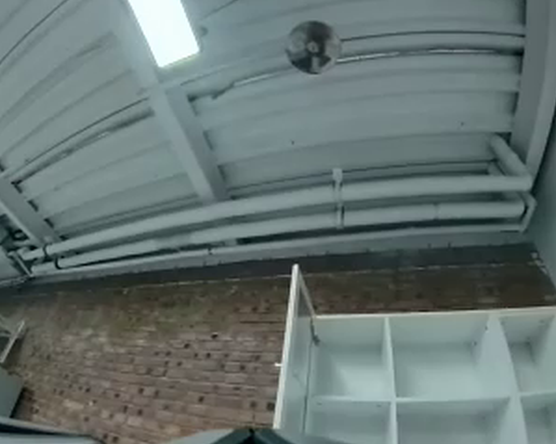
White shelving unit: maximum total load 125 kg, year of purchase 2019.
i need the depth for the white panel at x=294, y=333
0.71 meters
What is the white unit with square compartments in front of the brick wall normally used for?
Storing or displaying things
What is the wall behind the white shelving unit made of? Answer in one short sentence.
The wall is made of brick.
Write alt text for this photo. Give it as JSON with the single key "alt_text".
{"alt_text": "Upward view of a room with a white-painted ceiling, a bright rectangular light, long pipes, a brick wall and an empty white shelving unit."}
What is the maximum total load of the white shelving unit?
125 kg
